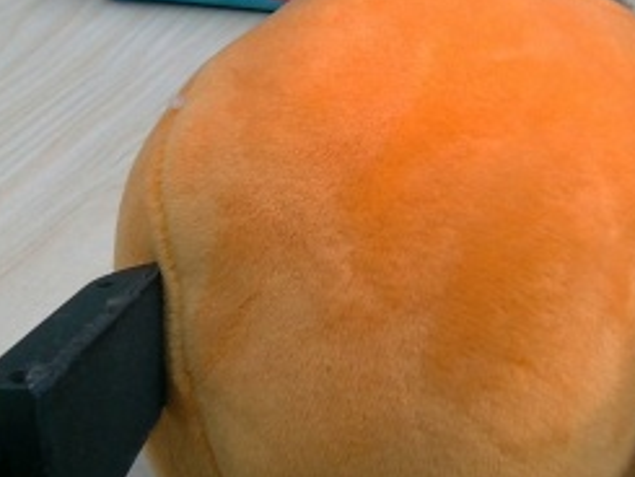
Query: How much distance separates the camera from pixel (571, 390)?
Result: Roughly 2.7 in from the viewpoint.
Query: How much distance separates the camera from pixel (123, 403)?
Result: Roughly 2.9 in from the viewpoint.
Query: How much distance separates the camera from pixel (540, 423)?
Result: Roughly 2.6 in from the viewpoint.
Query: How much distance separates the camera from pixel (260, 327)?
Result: Roughly 3.0 in from the viewpoint.
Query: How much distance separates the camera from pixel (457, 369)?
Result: Roughly 2.7 in from the viewpoint.
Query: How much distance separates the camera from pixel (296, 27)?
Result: Roughly 3.4 in from the viewpoint.
